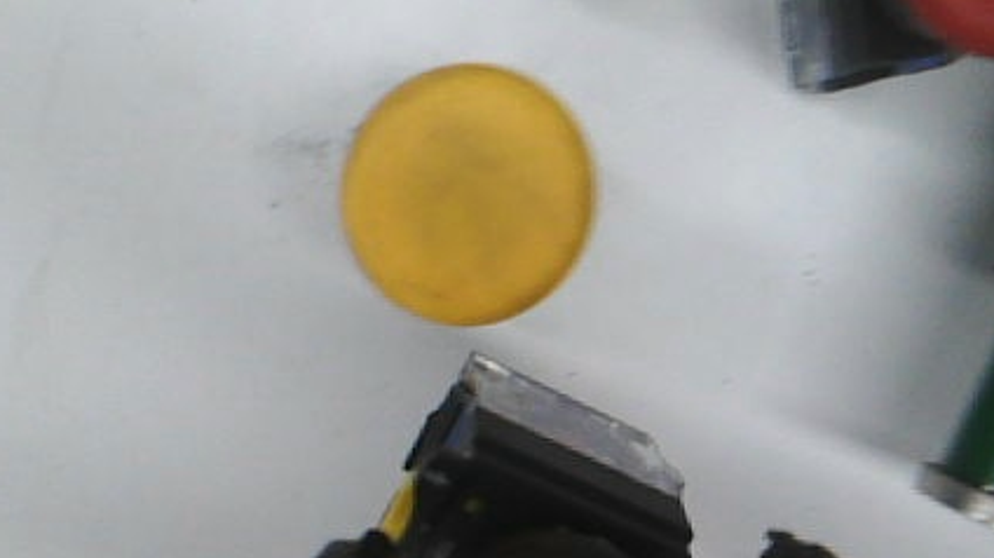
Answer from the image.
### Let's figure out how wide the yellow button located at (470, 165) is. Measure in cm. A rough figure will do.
4 cm.

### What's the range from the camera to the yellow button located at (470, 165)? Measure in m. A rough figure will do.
0.17 m.

